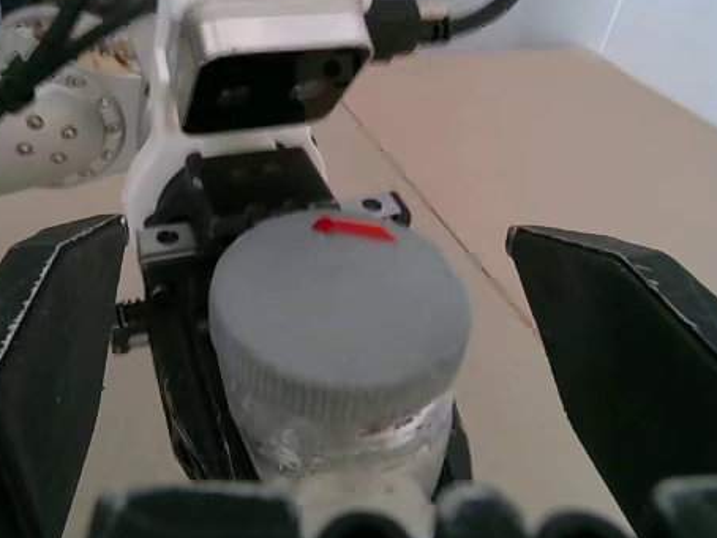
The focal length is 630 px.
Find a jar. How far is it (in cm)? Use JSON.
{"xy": [346, 437], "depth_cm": 9.8}
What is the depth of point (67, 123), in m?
0.224
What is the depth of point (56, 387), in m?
0.071
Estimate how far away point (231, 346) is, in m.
0.101
